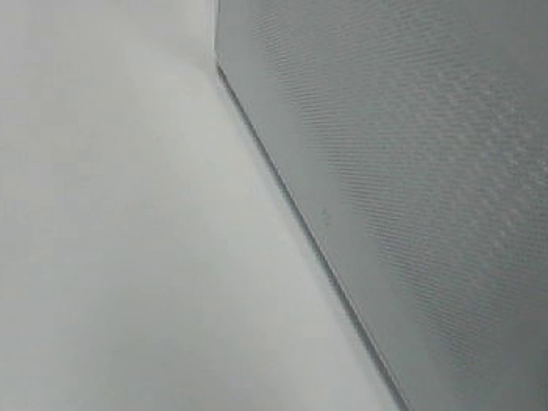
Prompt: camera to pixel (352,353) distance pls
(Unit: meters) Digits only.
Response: 0.408

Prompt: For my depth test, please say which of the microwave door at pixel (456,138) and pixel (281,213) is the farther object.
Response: pixel (281,213)

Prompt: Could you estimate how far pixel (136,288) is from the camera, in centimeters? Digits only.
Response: 42.1

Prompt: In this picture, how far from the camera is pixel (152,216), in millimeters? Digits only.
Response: 452

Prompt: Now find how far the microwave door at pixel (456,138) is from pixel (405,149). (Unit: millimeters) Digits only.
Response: 38

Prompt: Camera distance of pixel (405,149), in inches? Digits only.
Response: 12.8

